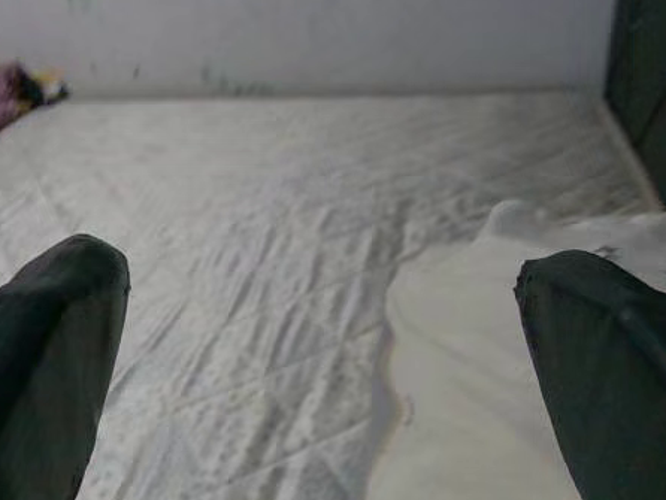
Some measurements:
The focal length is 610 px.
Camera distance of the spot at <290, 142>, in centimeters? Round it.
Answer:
112 cm
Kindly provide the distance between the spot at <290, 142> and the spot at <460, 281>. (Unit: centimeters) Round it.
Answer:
69 cm
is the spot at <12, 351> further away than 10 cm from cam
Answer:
No
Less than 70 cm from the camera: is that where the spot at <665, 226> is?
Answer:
Yes
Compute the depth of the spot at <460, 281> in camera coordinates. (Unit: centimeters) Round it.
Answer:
49 cm
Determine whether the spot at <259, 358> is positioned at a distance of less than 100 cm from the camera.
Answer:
Yes
